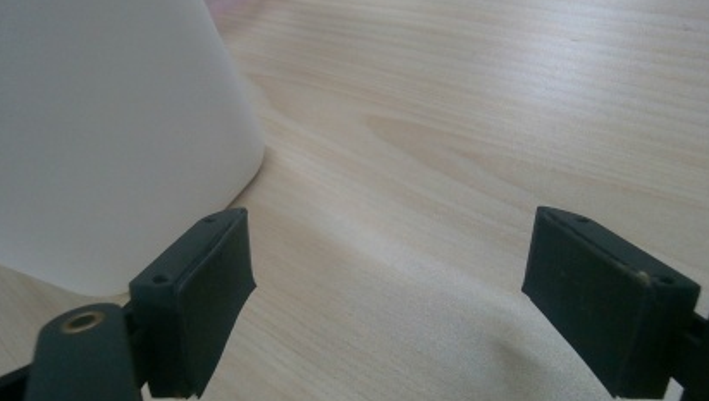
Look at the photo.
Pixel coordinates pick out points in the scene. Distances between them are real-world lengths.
Q: Pixel (653, 293) is how far from pixel (546, 59)?
A: That's roughly 16.3 centimetres.
Q: What's the as-the-crow-flies distance from pixel (71, 253) to pixel (689, 260)?
A: ~21.1 centimetres
Q: Find the distance between pixel (358, 241) and the camera.
A: Pixel (358, 241) sits about 15.1 centimetres away.
